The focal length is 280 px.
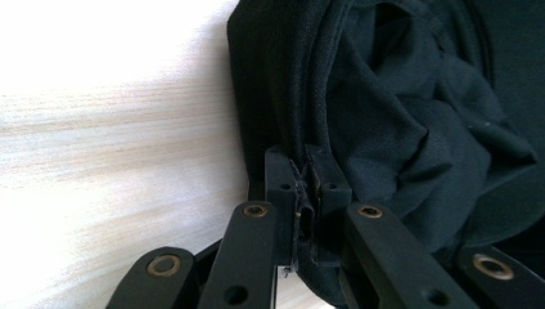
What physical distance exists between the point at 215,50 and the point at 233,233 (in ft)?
0.346

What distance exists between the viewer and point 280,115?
104 millimetres

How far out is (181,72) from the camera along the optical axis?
0.133 metres

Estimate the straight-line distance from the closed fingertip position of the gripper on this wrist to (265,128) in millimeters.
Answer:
25

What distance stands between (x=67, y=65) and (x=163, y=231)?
0.081m

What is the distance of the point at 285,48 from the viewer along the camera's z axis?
9.4cm

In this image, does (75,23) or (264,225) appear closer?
(264,225)

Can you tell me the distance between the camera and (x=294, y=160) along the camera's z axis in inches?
4.13

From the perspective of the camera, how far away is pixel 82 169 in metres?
0.114

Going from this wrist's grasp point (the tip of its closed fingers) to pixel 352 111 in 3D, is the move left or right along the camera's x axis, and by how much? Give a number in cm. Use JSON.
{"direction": "right", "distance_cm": 2.9}

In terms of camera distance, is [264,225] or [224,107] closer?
[264,225]

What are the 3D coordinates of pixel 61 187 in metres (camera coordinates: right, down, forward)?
(-0.084, 0.013, 0.111)

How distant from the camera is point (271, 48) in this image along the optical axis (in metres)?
0.098

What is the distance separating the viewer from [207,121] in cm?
14.1

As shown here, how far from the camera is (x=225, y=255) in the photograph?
58mm

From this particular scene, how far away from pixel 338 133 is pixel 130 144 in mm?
97

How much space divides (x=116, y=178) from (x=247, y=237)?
85 millimetres

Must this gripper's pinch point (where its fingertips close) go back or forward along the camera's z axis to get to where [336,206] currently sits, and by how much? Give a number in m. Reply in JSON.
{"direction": "back", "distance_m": 0.032}

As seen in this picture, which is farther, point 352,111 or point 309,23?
point 352,111

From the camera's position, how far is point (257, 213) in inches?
2.93

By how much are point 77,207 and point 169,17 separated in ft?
0.305

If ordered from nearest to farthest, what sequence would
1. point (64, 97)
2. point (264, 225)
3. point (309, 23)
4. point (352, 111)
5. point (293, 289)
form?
point (264, 225)
point (309, 23)
point (64, 97)
point (352, 111)
point (293, 289)

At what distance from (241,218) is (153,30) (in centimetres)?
10.2

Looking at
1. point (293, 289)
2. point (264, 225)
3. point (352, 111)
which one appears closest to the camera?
point (264, 225)

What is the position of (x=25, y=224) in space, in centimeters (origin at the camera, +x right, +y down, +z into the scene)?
(-9.4, 2.7, 10.6)

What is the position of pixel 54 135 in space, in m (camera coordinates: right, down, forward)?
(-0.086, -0.007, 0.109)

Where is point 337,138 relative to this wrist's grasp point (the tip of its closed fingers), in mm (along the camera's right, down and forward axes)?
(22, -14, 25)
